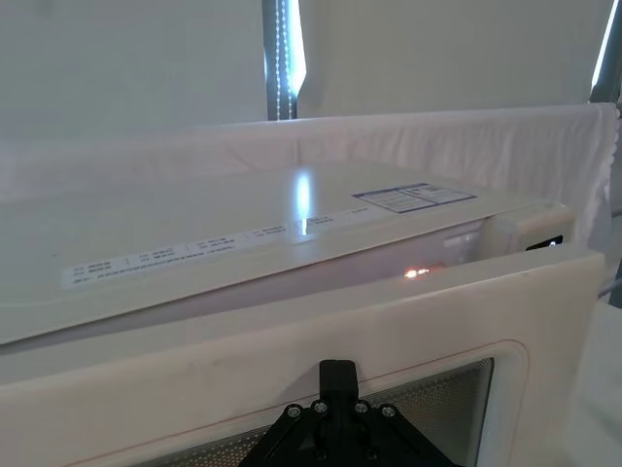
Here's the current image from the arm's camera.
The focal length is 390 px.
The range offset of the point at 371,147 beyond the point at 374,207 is 30.9 centimetres.
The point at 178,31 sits 66.6 centimetres from the camera.
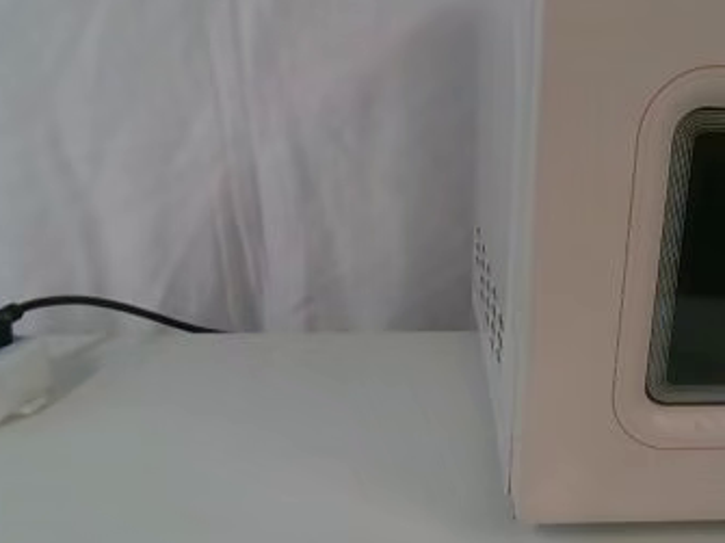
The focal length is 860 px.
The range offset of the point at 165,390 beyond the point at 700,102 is 24.6 centimetres.
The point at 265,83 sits 65.7 centimetres from the camera.
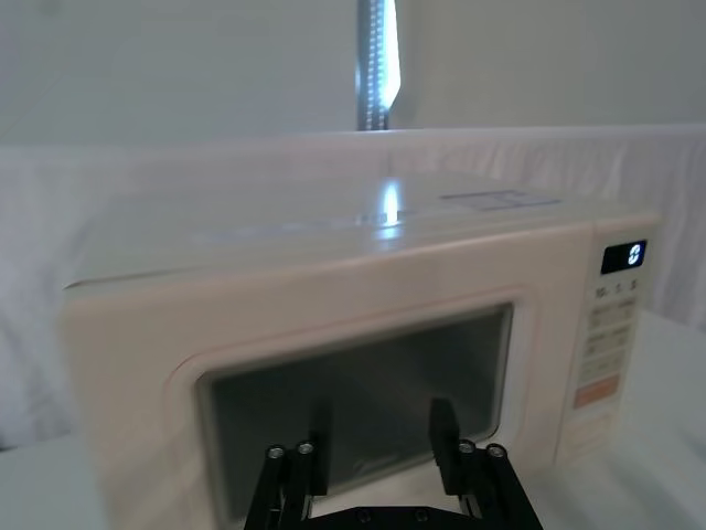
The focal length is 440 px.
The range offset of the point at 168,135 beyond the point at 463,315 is 42.4 centimetres.
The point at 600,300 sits 35.8 centimetres from the camera.
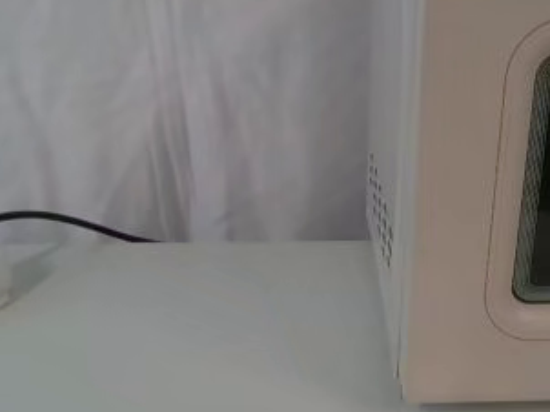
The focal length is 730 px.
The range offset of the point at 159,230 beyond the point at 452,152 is 39.0 centimetres.
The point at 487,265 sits 34.3 centimetres from the camera.
